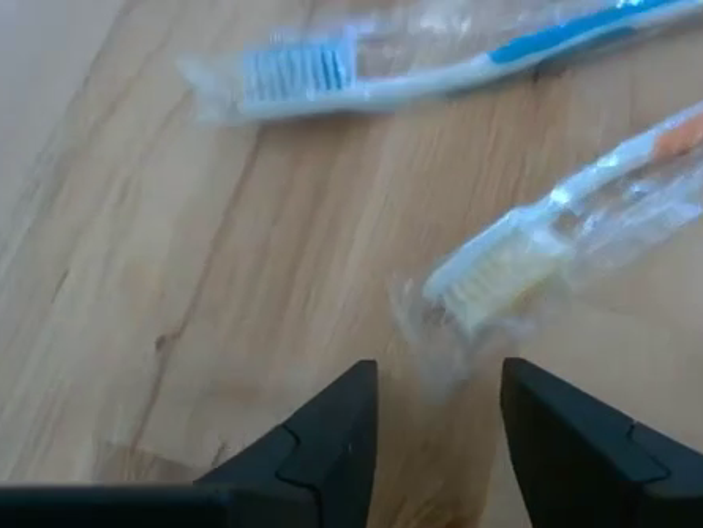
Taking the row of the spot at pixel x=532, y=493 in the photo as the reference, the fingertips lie above it.
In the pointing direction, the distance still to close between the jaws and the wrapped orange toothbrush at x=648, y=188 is 1.3 in.
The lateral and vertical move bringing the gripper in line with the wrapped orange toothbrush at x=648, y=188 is 2.1 in right and 1.4 in up.
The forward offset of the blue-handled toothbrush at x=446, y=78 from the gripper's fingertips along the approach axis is 2.0 in.
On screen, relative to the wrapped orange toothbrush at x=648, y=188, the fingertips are lower.
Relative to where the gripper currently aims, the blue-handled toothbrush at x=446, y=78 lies 0.1 in right and 2.4 in up.
